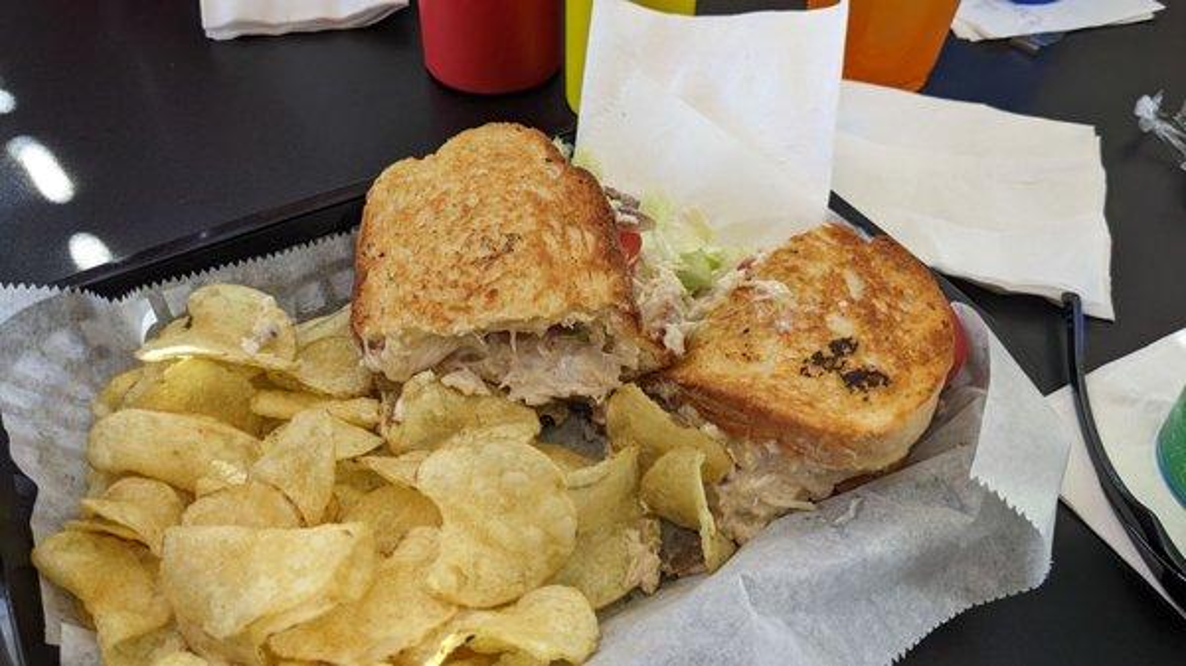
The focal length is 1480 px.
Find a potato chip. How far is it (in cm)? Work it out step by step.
Position in the image: (263, 574)
Edge pixels: (161, 583), (374, 564)
Size in the image = sqrt((374 - 161)^2 + (583 - 564)^2) = 214 px
Actual size ≈ 5.8 cm
Depth = focal length * actual size / size in the image = 1480 * 5.8 / 214 = 40.1 cm
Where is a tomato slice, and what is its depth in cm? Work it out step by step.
Position in the image: (957, 346)
Edge pixels: (949, 305), (957, 374)
Size in the image = sqrt((957 - 949)^2 + (374 - 305)^2) = 69 px
Actual size ≈ 2.2 cm
Depth = focal length * actual size / size in the image = 1480 * 2.2 / 69 = 47.2 cm
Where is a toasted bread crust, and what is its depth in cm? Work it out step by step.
Position in the image: (825, 352)
Edge pixels: (677, 396), (949, 317)
Size in the image = sqrt((949 - 677)^2 + (396 - 317)^2) = 283 px
Actual size ≈ 8.8 cm
Depth = focal length * actual size / size in the image = 1480 * 8.8 / 283 = 46.0 cm
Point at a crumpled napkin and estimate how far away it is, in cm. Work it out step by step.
Position in the image: (979, 190)
Edge pixels: (837, 121), (1109, 253)
Size in the image = sqrt((1109 - 837)^2 + (253 - 121)^2) = 302 px
Actual size ≈ 11.9 cm
Depth = focal length * actual size / size in the image = 1480 * 11.9 / 302 = 58.3 cm
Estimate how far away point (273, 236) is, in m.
0.501
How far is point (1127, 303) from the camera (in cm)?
55.5
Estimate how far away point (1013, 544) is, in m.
0.438
